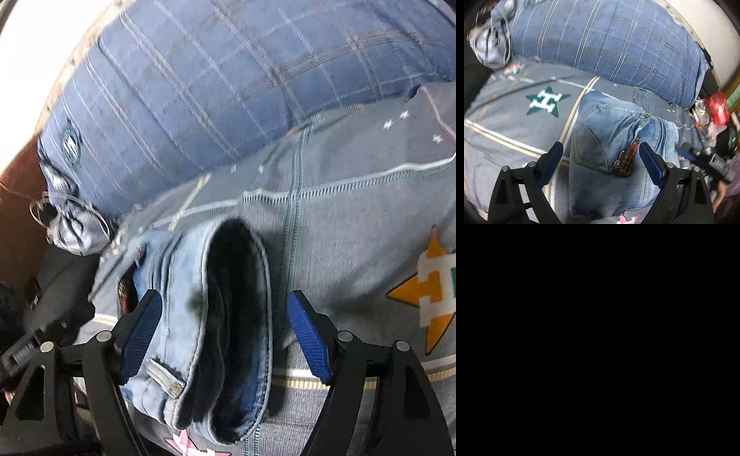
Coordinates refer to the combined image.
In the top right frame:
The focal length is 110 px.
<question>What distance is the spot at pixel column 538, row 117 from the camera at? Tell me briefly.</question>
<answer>7.8 inches from the camera.</answer>
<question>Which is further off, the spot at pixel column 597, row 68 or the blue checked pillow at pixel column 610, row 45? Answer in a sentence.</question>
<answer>The spot at pixel column 597, row 68 is more distant.</answer>
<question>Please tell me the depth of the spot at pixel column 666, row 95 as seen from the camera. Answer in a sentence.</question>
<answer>That's 19.6 inches.</answer>
